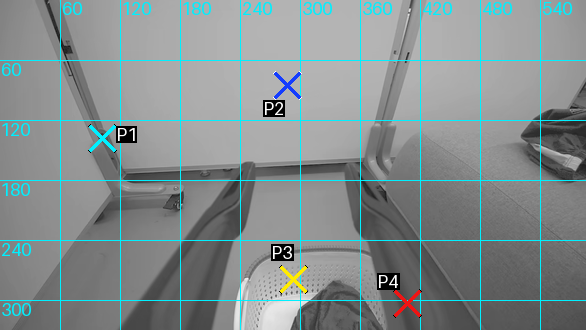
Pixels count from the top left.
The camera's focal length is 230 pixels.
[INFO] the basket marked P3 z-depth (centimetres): 50.6
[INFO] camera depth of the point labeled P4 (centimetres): 5.4
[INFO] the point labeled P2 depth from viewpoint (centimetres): 74.8
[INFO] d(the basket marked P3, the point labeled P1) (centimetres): 74.8
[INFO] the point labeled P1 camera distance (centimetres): 72.3
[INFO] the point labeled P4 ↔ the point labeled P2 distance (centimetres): 74.8
